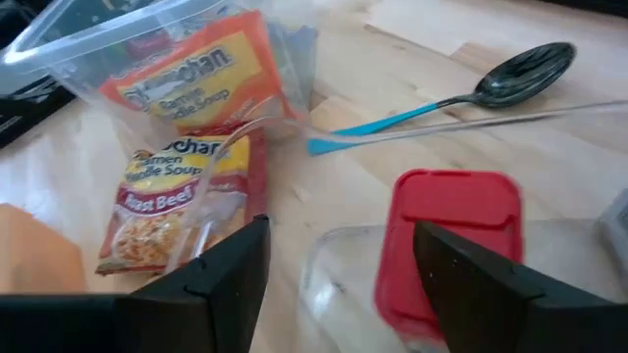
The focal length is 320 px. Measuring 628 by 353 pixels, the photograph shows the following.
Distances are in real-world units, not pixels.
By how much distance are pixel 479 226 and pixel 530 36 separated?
9.63 inches

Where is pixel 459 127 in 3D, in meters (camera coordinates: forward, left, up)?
(0.245, -0.112, 0.039)

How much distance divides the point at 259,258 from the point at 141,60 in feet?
0.661

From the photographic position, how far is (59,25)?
24.4 cm

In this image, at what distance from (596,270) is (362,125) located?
180 mm

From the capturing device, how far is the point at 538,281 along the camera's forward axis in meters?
0.064

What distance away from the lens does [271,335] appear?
206mm

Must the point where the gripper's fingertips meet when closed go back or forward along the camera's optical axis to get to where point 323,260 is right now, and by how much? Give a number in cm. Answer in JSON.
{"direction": "forward", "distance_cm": 11.4}

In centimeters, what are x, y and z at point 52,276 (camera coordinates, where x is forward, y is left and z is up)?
(27.8, 23.0, -8.6)

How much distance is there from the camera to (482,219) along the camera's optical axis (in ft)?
0.375

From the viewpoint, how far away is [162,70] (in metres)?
0.231

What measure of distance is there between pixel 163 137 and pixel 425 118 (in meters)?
0.223

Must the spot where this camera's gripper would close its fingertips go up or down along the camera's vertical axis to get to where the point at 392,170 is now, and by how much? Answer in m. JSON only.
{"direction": "up", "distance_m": 0.025}

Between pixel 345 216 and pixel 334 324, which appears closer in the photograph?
pixel 334 324

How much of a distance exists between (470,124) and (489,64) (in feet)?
0.222

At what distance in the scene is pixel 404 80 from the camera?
0.956 ft

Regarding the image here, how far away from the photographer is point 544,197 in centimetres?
19.7

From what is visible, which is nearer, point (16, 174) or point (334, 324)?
point (334, 324)

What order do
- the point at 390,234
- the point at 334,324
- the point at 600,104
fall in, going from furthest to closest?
1. the point at 600,104
2. the point at 334,324
3. the point at 390,234

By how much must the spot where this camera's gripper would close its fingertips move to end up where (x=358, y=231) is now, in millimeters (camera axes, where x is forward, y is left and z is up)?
(117, -21, -19)

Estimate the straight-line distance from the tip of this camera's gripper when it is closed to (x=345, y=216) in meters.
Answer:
0.128

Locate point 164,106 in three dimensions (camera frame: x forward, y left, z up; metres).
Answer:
(0.249, 0.117, 0.056)

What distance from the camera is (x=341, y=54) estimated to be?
1.128ft

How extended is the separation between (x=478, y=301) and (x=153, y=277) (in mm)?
249

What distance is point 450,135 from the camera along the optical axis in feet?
0.802

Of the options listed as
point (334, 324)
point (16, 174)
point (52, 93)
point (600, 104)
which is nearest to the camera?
point (334, 324)
